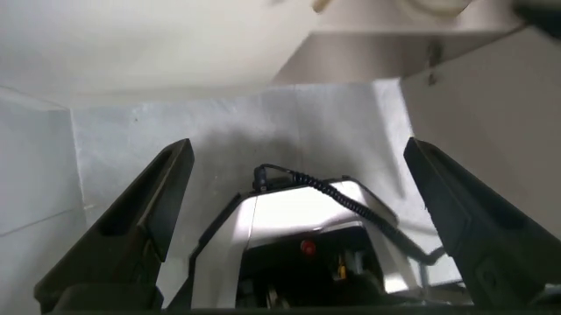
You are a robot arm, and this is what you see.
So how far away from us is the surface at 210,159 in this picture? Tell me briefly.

From the lens, the surface at 210,159 is about 75.3cm away.

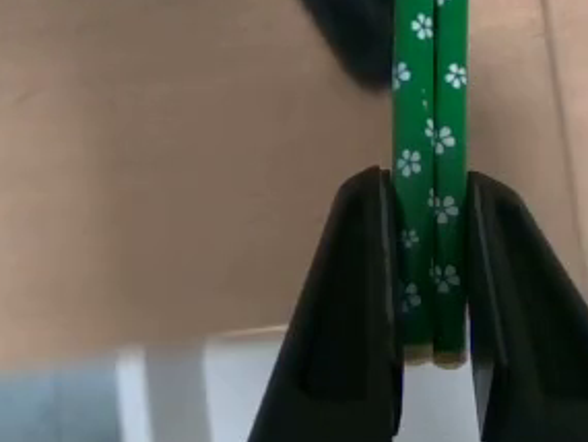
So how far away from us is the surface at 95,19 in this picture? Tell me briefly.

From the lens, the surface at 95,19 is about 17.1cm away.

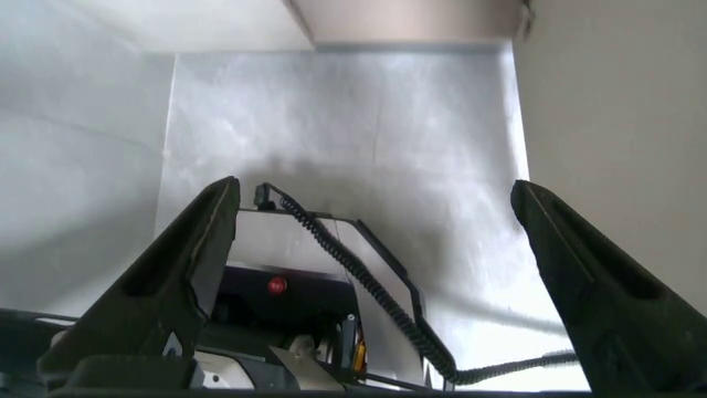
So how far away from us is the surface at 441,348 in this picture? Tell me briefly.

From the lens, the surface at 441,348 is about 56.2cm away.

